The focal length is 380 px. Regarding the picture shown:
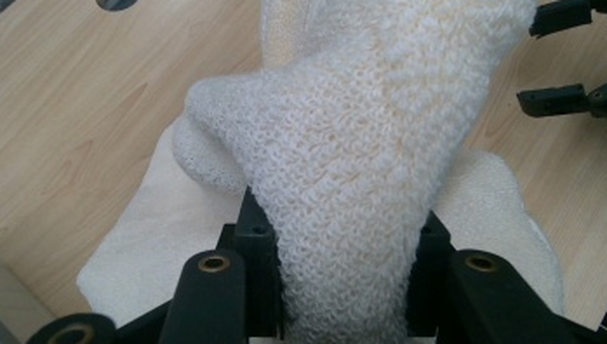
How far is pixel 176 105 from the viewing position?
342mm

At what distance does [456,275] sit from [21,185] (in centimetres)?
36.7

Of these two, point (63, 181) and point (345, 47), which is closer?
point (345, 47)

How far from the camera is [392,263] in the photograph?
0.080 metres

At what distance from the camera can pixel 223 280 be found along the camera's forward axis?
0.219 ft

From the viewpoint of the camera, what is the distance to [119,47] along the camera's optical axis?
0.364m

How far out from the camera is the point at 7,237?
0.985 feet

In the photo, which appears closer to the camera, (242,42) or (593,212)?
(593,212)

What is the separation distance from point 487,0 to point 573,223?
0.285m

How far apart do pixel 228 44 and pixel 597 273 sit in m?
0.361

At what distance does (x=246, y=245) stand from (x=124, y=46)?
35.8 cm

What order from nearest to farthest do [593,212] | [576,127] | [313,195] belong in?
[313,195]
[593,212]
[576,127]

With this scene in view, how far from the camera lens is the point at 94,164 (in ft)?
1.058

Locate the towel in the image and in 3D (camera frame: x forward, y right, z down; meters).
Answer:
(353, 174), at (0.081, 0.011, 0.001)

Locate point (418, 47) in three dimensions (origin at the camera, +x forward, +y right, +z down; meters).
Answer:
(0.083, 0.025, -0.027)

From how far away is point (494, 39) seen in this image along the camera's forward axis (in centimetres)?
8.8

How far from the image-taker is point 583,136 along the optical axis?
32.5cm

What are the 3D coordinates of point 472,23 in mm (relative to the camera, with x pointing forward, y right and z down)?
(84, 37, -32)
